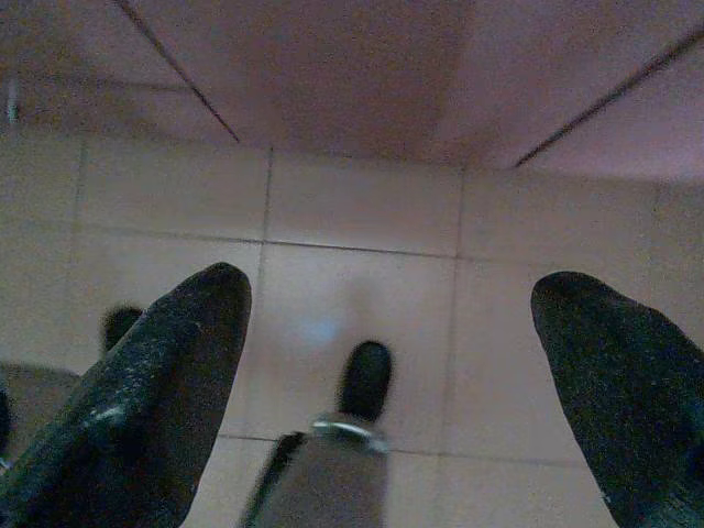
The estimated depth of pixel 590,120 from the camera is 0.437 m.
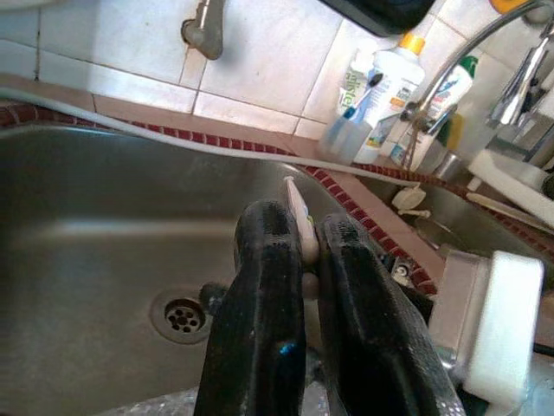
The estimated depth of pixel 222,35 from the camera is 0.415 m.
